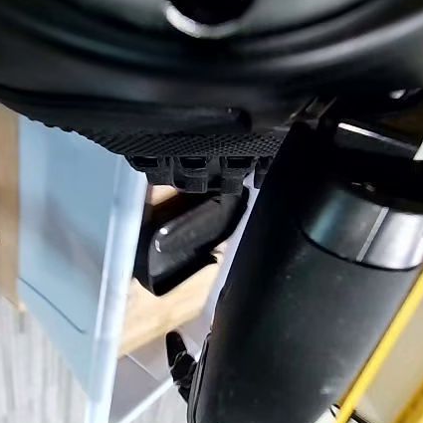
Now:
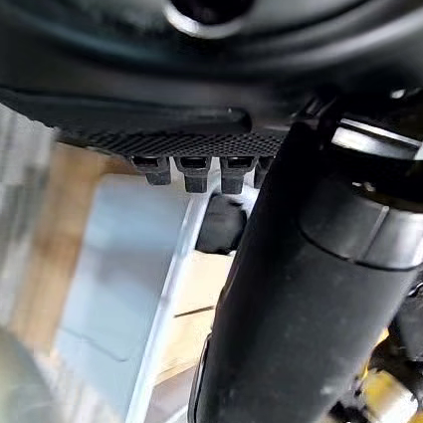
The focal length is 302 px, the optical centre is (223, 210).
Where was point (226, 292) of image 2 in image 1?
on the gripper
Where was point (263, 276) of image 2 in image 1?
on the gripper
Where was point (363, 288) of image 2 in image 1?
on the gripper
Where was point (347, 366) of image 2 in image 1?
on the gripper
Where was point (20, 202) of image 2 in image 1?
out of view
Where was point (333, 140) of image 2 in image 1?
moved
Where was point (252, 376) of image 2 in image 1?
on the gripper
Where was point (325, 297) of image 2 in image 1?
on the gripper
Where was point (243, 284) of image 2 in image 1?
on the gripper
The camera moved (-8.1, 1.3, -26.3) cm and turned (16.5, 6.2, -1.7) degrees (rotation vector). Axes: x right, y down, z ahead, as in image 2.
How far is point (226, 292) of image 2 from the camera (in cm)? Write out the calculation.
In image 1: it moves with the camera, so can't triangulate
Depth ≈ 8.1 cm
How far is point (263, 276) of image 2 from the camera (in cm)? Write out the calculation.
In image 1: it moves with the camera, so can't triangulate
Depth ≈ 6.7 cm
